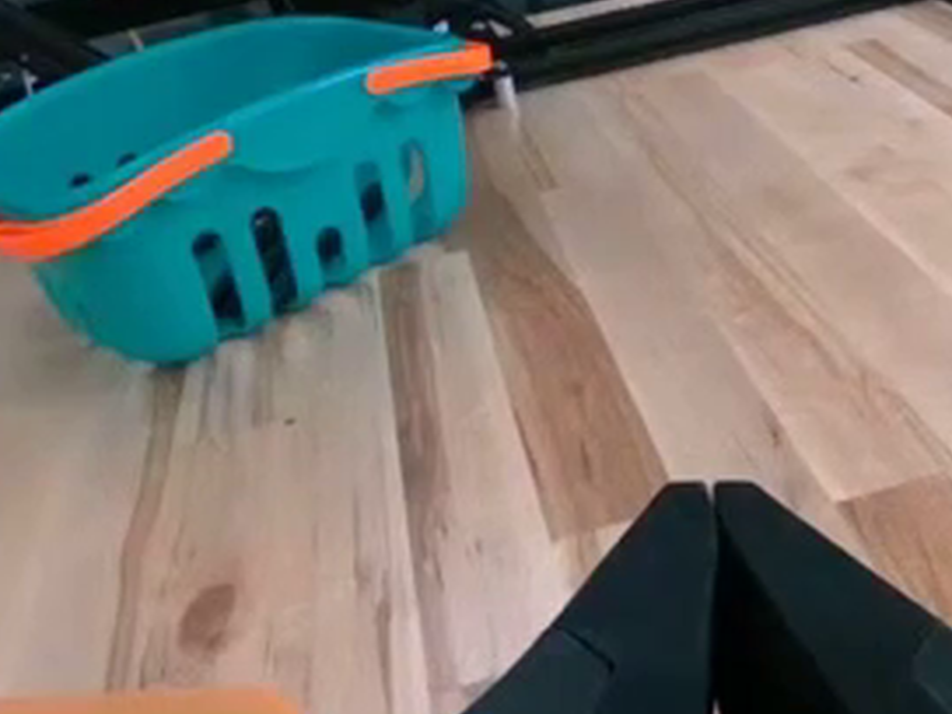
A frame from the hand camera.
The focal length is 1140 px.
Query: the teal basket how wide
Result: ~210 mm.
